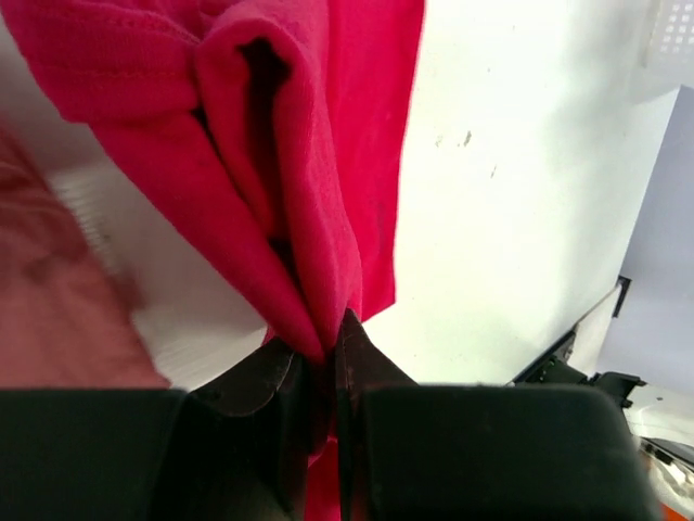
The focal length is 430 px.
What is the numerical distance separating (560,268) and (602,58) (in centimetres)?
27.2

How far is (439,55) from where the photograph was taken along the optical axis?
0.963 feet

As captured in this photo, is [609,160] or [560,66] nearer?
[560,66]

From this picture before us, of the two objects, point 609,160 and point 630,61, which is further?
point 609,160

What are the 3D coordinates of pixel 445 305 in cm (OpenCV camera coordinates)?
(10.4, 3.9, 42.9)

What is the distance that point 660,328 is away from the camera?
849 mm

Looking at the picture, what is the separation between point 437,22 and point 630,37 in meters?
0.33

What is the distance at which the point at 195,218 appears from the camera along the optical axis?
93 mm

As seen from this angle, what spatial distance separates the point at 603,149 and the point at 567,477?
0.62 meters

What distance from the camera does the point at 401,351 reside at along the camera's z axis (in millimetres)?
410

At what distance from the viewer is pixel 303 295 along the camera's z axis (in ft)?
0.35

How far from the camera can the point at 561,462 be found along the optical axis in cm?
3.1

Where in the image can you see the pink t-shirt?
(49, 315)

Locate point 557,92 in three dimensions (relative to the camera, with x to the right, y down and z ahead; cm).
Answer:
(21.2, -17.2, 41.4)

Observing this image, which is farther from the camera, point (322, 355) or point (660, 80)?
point (660, 80)

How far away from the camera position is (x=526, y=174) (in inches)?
17.10

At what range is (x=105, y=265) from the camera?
204 mm

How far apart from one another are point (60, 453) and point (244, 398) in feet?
0.14

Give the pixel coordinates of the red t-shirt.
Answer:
(293, 163)
